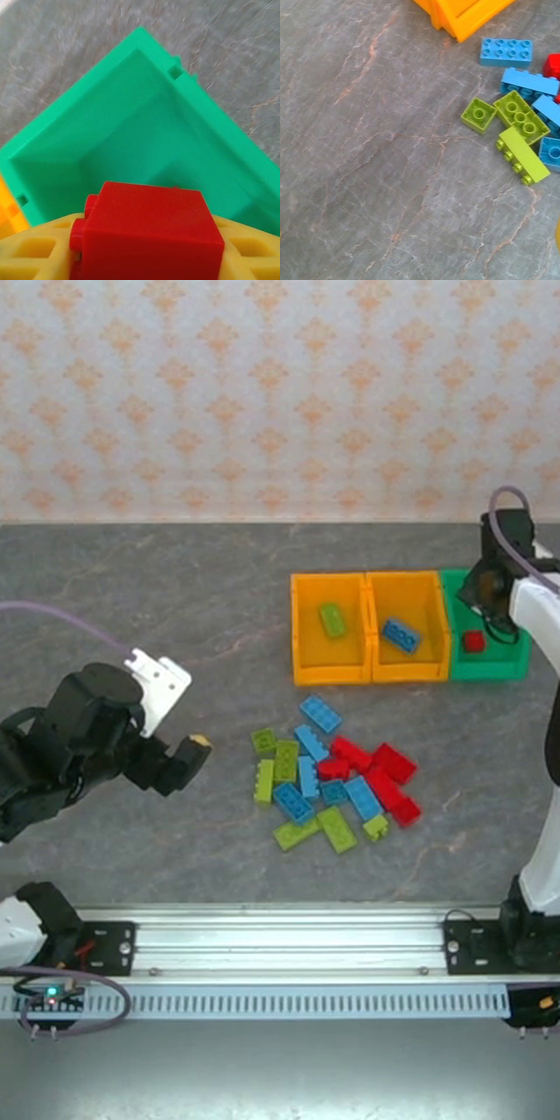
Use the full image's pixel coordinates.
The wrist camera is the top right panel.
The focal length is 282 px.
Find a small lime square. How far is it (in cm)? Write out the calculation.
Location: (478, 115)
Opposite edges: (470, 127), (486, 102)
Size in pixels = √((486 - 470)² + (127 - 102)²) = 30 px
Actual size ≈ 3.6 cm
Distance = focal length · actual size / size in pixels = 282 · 3.6 / 30 = 33.8 cm
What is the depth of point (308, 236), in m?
0.345
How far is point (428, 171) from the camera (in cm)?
34.7
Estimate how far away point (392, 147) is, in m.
0.367
